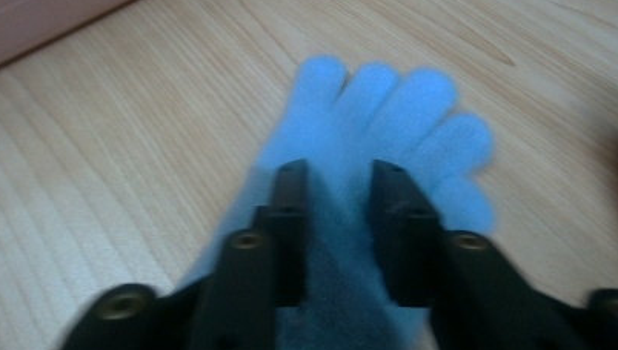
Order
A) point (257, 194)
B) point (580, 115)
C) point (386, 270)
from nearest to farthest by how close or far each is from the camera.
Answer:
1. point (386, 270)
2. point (257, 194)
3. point (580, 115)

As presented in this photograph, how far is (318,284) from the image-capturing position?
8.4 centimetres

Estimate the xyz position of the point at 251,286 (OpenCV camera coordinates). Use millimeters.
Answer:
(-10, 19, 56)

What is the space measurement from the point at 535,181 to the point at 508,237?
0.082 ft

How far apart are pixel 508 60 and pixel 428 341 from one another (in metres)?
0.123

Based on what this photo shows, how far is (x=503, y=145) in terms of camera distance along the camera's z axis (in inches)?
4.93

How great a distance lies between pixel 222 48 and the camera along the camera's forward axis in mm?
146

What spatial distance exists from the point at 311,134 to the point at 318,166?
1.1 centimetres

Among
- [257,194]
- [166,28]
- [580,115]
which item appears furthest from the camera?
[166,28]

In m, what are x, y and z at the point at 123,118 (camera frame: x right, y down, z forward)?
(-0.073, -0.022, 0.130)

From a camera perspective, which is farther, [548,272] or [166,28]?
[166,28]

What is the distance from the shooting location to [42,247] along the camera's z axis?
0.358 ft

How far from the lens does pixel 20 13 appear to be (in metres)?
0.129

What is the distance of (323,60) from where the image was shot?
13.9 cm

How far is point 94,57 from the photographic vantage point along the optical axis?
0.144 meters

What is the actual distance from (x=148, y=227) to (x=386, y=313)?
0.266ft

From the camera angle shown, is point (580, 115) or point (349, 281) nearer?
point (349, 281)

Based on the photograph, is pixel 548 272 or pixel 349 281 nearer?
pixel 349 281

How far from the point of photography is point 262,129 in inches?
5.06

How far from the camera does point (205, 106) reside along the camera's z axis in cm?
13.3

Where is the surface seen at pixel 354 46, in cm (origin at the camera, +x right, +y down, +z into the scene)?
(2.0, -5.6, 14.6)

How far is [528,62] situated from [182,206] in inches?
6.00

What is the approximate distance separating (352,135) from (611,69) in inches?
4.85
